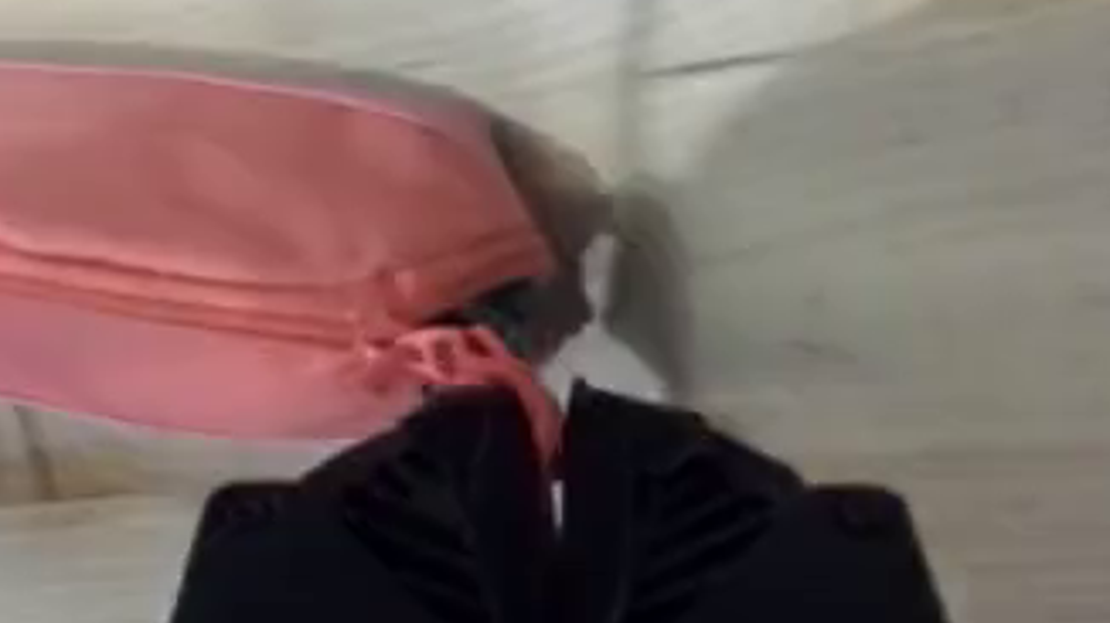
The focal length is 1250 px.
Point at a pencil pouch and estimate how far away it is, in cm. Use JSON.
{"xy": [185, 253], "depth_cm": 22.3}
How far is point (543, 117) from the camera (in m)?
0.284
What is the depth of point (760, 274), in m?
0.277
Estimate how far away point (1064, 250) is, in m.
0.256
